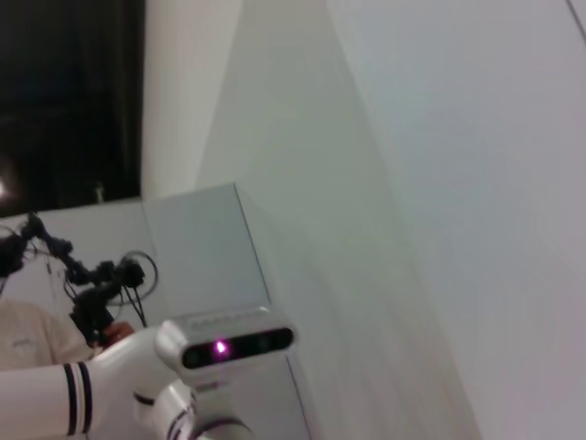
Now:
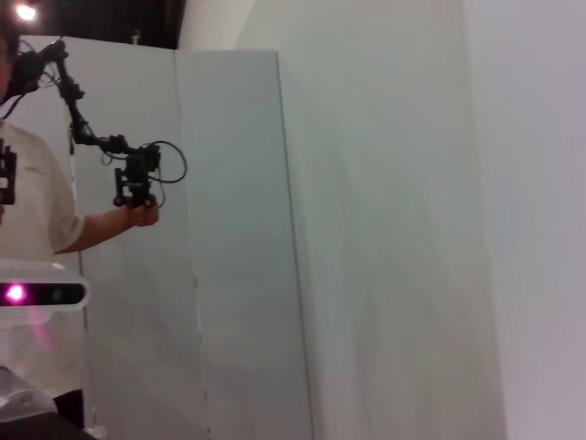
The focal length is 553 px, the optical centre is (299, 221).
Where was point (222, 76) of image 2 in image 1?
[188, 216]
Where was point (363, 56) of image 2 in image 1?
[310, 180]
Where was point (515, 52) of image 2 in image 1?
[423, 173]
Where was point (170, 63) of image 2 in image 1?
[139, 213]
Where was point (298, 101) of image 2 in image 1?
[261, 224]
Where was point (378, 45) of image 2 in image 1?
[320, 170]
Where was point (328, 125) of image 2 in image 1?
[293, 241]
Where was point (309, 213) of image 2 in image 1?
[292, 324]
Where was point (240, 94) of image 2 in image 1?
[208, 228]
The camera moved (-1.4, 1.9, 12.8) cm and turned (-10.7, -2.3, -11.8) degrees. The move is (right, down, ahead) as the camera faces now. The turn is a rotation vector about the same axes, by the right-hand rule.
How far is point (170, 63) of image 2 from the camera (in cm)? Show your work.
Same point in image 1: (139, 213)
Lens distortion: small
Without the rotation = (139, 213) rotated by (10.7, 2.3, 11.8) degrees = (175, 78)
Parallax in y = 78 − 63 = 15 px
Pixels from centre = 78 − 221 = -143 px
Depth = (focal length × move down − pixels from centre × move ahead) ÷ parallax = (553 × 1.9 − (-143) × 12.8) ÷ 15 = (1050.7 − (-1830.4)) ÷ 15 = 2881.1 ÷ 15 = 192.1 cm
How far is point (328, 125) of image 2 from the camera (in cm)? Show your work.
Same point in image 1: (293, 241)
Lens distortion: small
Without the rotation = (293, 241) rotated by (10.7, 2.3, 11.8) degrees = (322, 138)
Parallax in y = 138 − 125 = 13 px
Pixels from centre = 138 − 221 = -83 px
Depth = (focal length × move down − pixels from centre × move ahead) ÷ parallax = (553 × 1.9 − (-83) × 12.8) ÷ 13 = (1050.7 − (-1062.4)) ÷ 13 = 2113.1 ÷ 13 = 162.5 cm
